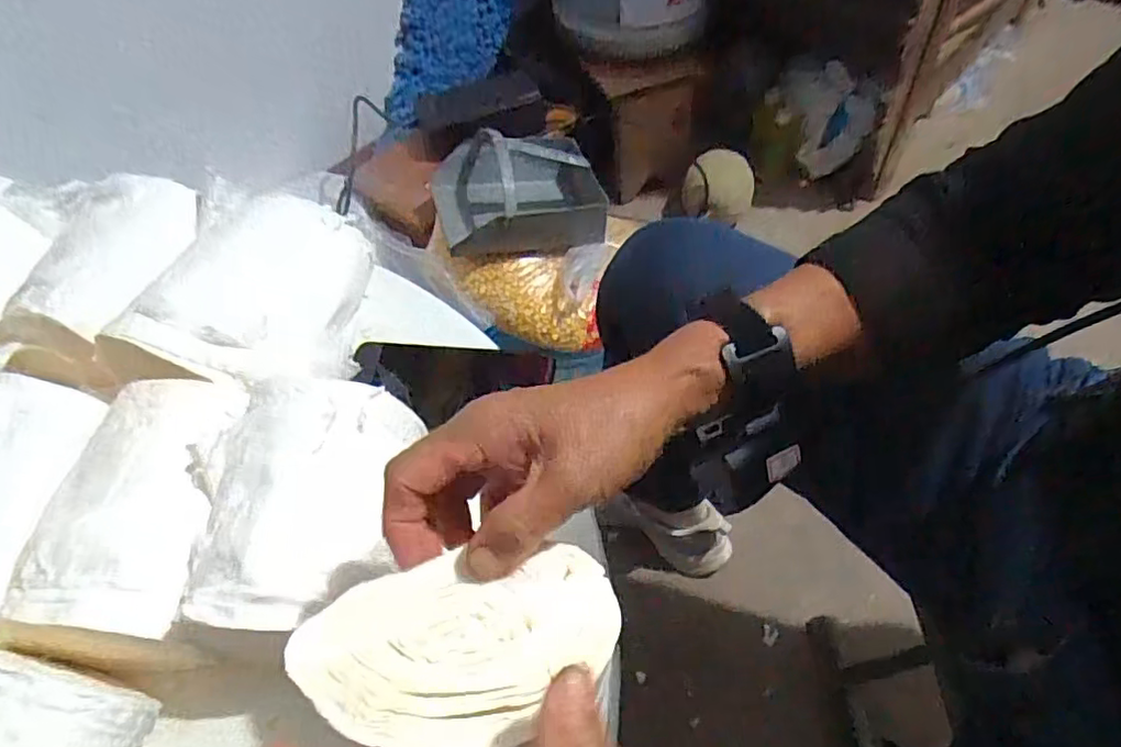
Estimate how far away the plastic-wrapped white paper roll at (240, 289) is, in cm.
49.6
